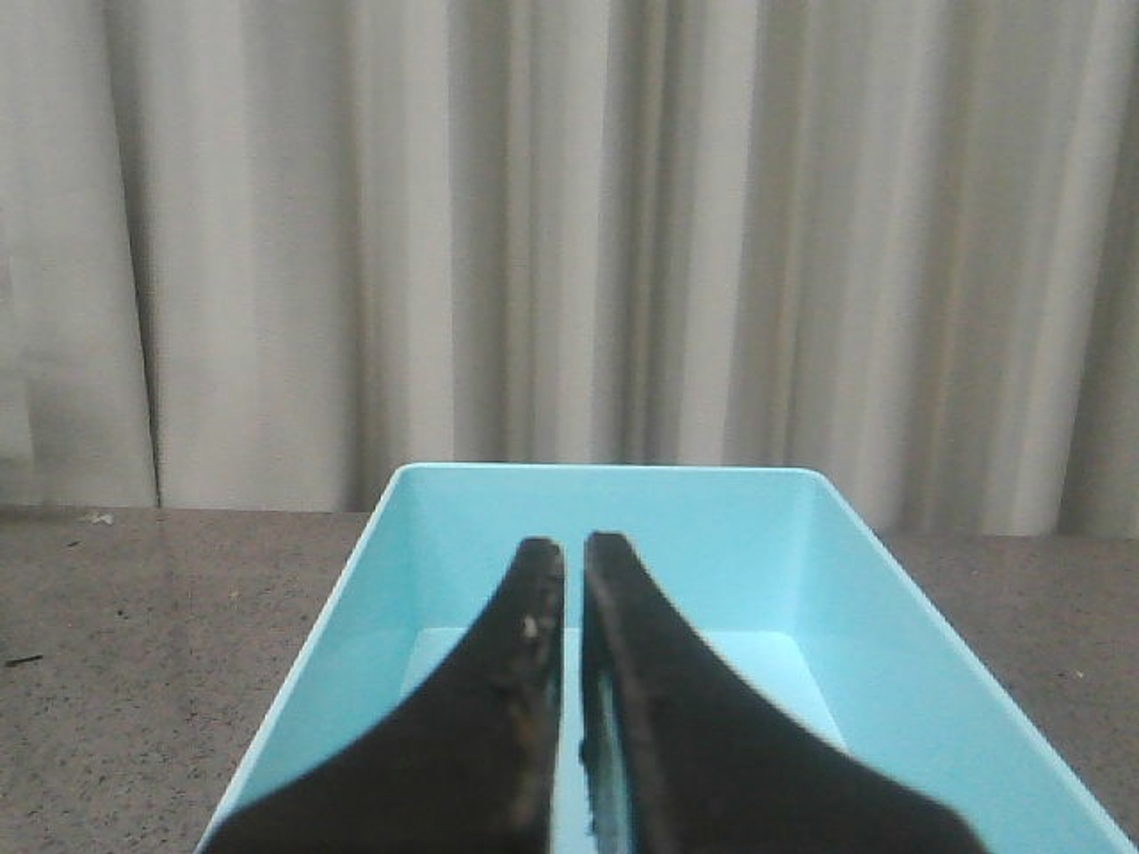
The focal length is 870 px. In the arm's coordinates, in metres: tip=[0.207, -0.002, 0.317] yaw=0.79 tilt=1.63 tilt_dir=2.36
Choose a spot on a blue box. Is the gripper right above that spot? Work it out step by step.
Blue box: at (694, 541)
Going straight down, the gripper lands: below the picture
Gap right in the picture ≈ 0.091 m
Gap up in the picture ≈ 0.352 m
Picture right, in the arm's axes = (cos(yaw), sin(yaw)) = (cos(0.79), sin(0.79)) = (0.704, 0.710)
Picture up, in the arm's axes = (-sin(yaw), cos(yaw)) = (-0.710, 0.704)
Move = gap right × picture right + gap up × picture up = 0.091 × (0.704, 0.710) + 0.352 × (-0.710, 0.704) = (-0.186, 0.312) m
Goal = tip + move = (0.207, -0.002) + (-0.186, 0.312) = (0.021, 0.310) m
Distance to move = √((-0.186)² + 0.312²) = 0.363 m
Lined up (within 0.02 m)? 0.363 ≥ 0.02, so no
